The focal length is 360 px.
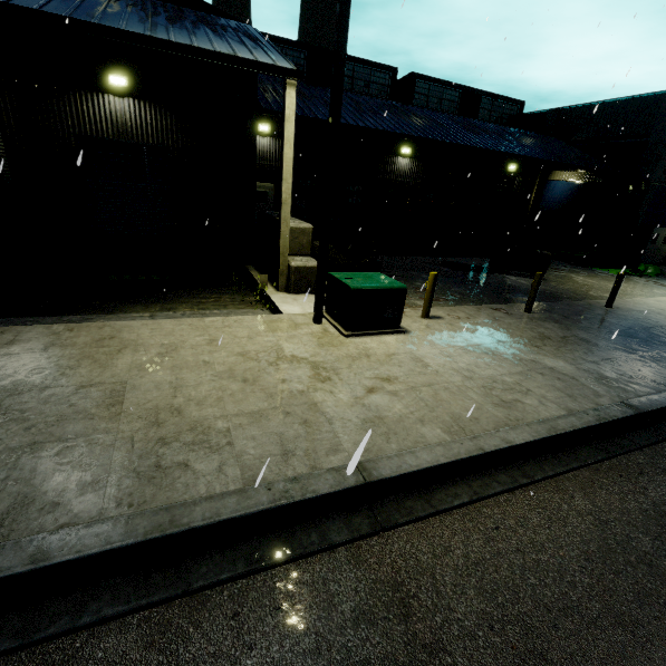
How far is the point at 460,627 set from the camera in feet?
9.38

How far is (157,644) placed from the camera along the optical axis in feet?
8.42

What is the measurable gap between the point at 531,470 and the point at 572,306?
9520 mm

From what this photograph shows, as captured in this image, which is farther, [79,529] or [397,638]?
[79,529]

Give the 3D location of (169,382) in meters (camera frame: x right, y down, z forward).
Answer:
(-2.45, 0.73, 5.30)

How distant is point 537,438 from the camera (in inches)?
191

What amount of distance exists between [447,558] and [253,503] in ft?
6.34

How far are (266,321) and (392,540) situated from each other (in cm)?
540

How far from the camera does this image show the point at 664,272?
21677 millimetres

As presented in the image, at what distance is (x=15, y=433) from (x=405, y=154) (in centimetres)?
2466

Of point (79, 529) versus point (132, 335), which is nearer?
point (79, 529)

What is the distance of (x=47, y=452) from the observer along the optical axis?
380 cm

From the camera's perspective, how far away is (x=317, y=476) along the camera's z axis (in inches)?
150

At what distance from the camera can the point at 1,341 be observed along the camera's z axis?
595cm

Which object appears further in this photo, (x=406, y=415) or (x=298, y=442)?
(x=406, y=415)

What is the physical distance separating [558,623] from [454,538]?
38.4 inches

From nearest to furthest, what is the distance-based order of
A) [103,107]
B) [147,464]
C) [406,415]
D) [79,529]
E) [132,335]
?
[79,529] → [147,464] → [406,415] → [132,335] → [103,107]

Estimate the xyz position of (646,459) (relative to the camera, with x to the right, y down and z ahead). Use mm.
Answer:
(4495, 1812, 5122)

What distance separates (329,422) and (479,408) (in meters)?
2.37

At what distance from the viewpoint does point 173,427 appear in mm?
4364

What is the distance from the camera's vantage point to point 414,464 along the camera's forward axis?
13.6 ft

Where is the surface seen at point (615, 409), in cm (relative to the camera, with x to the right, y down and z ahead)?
(454, 124, 576)

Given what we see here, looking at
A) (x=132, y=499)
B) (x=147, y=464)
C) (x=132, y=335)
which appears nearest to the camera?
(x=132, y=499)
